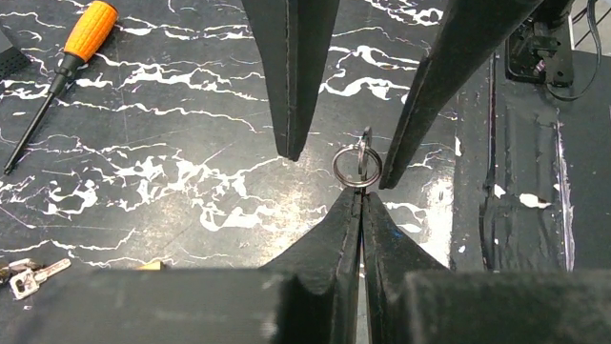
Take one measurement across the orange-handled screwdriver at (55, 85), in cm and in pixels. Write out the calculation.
Physical size ≈ 17.8 cm
Edges: (5, 165), (107, 4)
Apparent size = √((107 − 5)² + (165 − 4)²) = 191 px
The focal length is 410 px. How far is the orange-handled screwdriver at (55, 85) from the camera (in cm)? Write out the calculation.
Depth = focal length × physical size / apparent size = 410 × 17.8 / 191 = 38.2 cm
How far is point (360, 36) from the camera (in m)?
0.44
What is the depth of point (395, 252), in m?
0.09
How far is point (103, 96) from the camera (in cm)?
39.4
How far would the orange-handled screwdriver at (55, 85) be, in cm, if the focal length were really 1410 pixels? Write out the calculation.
Depth = focal length × physical size / apparent size = 1410 × 17.8 / 191 = 131.4 cm
